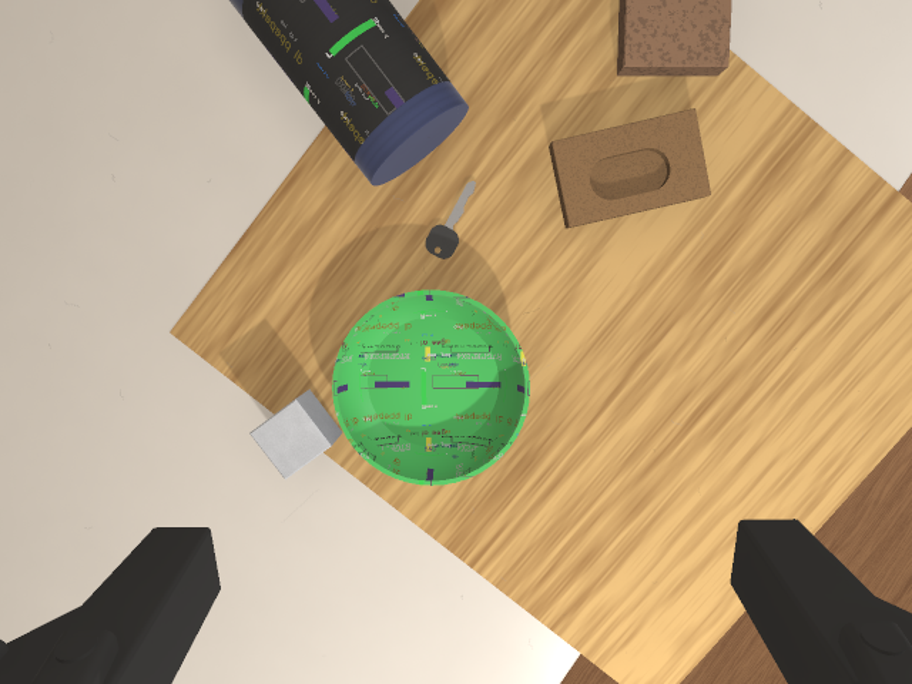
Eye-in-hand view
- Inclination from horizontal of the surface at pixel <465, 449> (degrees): 45 deg
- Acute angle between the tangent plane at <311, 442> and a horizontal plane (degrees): 0 deg
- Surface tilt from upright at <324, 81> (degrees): 53 deg
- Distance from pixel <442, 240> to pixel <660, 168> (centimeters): 13.8 cm
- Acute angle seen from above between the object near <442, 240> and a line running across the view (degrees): 61 deg
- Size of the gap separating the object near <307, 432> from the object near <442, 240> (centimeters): 11.6 cm
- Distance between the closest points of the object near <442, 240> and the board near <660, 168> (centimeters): 4.8 cm
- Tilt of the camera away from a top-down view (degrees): 6 deg
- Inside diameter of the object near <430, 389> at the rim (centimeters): 11.2 cm
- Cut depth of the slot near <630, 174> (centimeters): 0.7 cm
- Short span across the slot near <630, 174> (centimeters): 2.5 cm
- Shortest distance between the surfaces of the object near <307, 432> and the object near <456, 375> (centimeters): 0.8 cm
